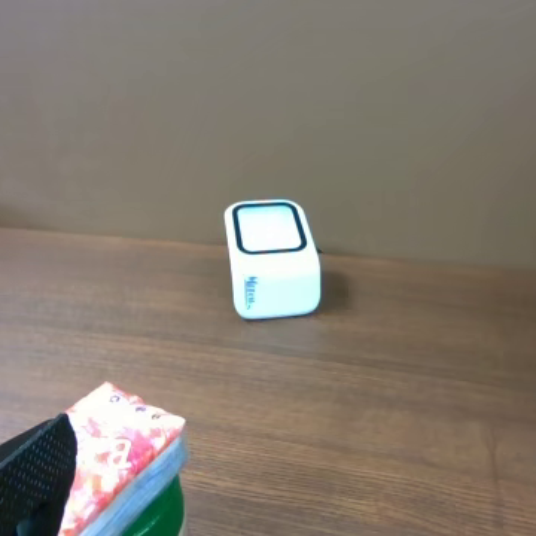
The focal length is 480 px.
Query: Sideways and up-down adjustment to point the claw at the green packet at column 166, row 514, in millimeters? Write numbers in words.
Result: fifty-eight millimetres to the left, then one hundred three millimetres down
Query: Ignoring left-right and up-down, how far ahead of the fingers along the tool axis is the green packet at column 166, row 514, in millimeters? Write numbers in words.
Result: sixty-four millimetres
